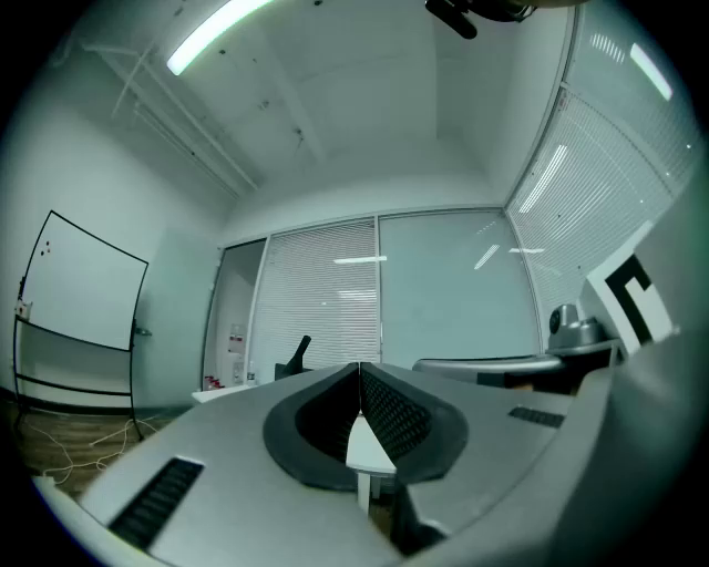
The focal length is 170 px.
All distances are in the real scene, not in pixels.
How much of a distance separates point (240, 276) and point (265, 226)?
2.232ft

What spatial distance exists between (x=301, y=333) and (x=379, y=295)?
2.293ft

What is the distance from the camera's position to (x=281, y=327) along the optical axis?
4.437 feet

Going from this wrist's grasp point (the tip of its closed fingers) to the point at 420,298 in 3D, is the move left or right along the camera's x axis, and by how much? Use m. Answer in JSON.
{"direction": "right", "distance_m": 0.460}

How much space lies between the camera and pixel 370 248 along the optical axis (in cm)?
138.7

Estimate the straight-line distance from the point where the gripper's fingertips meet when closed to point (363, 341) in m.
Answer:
1.126

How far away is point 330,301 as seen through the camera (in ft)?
4.347

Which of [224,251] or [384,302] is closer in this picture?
[384,302]

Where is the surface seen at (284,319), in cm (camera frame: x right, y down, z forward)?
(-62.6, 32.1, 137.3)

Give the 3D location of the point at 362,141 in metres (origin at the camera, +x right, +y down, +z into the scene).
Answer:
(0.085, -1.800, 1.747)

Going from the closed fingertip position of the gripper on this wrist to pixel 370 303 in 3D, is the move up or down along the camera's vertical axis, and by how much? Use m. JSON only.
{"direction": "down", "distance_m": 0.107}

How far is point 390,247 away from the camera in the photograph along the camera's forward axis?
1.341 m

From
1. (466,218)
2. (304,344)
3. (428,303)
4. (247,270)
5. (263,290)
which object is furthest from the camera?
(247,270)

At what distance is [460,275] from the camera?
114.4cm

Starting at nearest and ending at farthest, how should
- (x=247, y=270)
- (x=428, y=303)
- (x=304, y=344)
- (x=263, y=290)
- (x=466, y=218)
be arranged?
(x=304, y=344), (x=428, y=303), (x=466, y=218), (x=263, y=290), (x=247, y=270)

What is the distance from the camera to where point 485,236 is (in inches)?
46.22

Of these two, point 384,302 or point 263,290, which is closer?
point 384,302

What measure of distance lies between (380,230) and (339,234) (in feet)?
1.248

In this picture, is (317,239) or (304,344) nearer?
(304,344)

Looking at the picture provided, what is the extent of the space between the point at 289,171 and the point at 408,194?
174.4cm

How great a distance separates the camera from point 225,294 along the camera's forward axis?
187.8 cm

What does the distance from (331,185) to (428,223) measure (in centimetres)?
113.4

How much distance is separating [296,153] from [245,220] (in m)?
1.138

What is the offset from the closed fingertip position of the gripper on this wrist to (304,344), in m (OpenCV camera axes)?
(-0.285, 0.279, 0.730)

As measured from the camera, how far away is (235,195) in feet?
6.998

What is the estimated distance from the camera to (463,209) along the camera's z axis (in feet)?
4.162

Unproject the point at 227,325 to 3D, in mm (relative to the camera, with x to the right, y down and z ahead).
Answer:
(-1705, 563, 1869)
